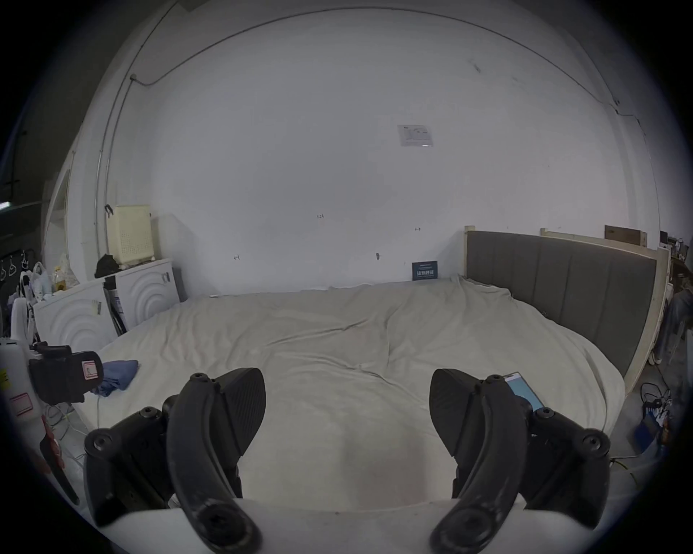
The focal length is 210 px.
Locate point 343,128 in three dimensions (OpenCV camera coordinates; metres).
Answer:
(-0.017, -0.966, 1.105)

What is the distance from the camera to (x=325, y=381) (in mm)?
466

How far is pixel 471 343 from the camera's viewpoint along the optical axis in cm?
51.7

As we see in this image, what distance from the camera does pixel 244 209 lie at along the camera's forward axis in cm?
125.5

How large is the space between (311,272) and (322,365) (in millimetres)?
867

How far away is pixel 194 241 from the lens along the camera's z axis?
52.12 inches

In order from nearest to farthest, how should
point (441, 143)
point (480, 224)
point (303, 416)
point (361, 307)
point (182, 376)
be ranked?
point (303, 416)
point (182, 376)
point (361, 307)
point (441, 143)
point (480, 224)

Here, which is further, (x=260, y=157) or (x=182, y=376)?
(x=260, y=157)

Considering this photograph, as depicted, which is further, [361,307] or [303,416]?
[361,307]

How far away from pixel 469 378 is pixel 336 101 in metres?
1.582

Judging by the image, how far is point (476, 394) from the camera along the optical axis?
0.064 metres

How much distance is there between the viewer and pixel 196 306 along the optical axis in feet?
3.484

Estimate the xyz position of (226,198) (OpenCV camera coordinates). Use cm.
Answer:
(-85.9, -56.4, 124.1)

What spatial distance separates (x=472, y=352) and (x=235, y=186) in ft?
5.232

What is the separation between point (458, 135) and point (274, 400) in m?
1.715

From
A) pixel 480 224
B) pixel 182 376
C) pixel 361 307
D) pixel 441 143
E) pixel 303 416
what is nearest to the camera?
pixel 303 416

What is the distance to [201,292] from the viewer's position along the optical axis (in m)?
1.416

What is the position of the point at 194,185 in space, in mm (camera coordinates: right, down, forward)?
(-1202, -727, 1220)

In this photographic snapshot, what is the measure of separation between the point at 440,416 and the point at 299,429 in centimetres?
36.3

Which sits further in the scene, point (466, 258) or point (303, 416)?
point (466, 258)

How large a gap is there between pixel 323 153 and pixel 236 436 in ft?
4.570

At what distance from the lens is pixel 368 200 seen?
121.3 cm

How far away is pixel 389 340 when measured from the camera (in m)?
0.610
